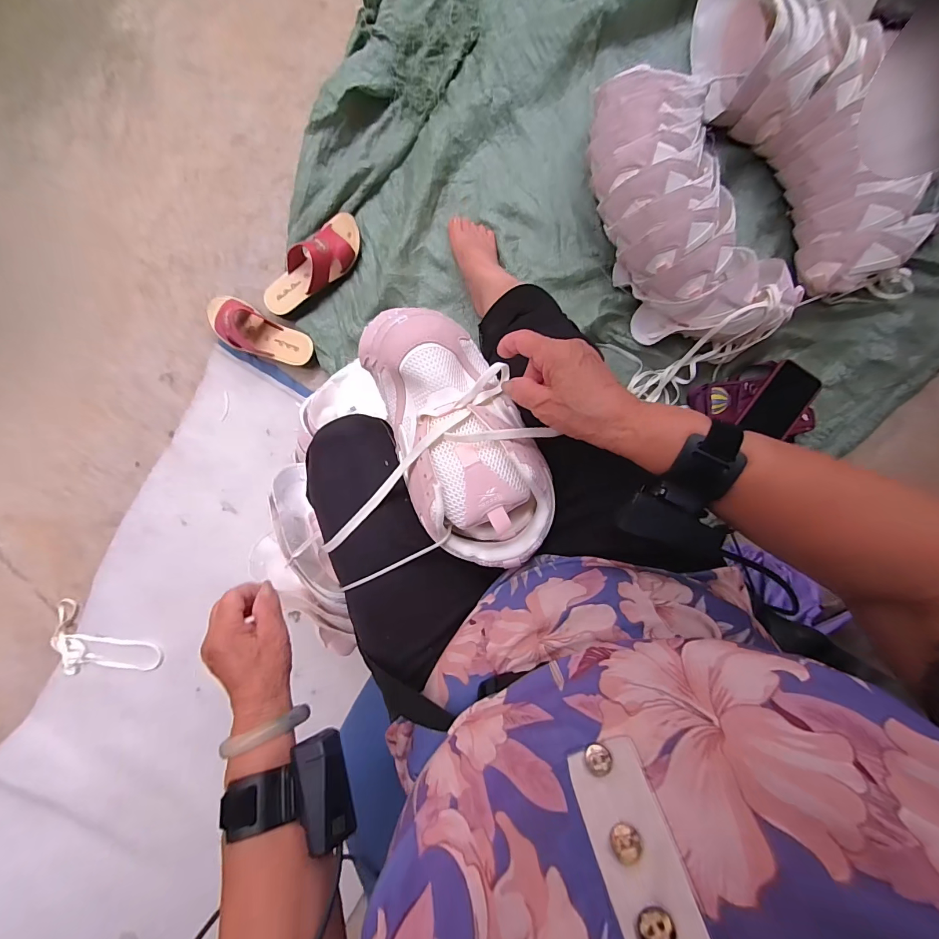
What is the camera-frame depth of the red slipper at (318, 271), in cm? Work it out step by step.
Edge pixels: (263, 300), (360, 231)
Physical size parallel to the image plane ~ 22.1 cm
Size in pixels = sqrt((360 - 263)**2 + (300 - 231)**2) = 119 px
Focal length ~ 400 px
Depth = focal length * physical size / size in pixels = 400 * 22.1 / 119 = 74.3 cm
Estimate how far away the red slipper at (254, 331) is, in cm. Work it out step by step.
Edge pixels: (207, 306), (310, 361)
Physical size parallel to the image plane ~ 22.3 cm
Size in pixels = sqrt((310 - 207)**2 + (361 - 306)**2) = 117 px
Depth = focal length * physical size / size in pixels = 400 * 22.3 / 117 = 76.2 cm
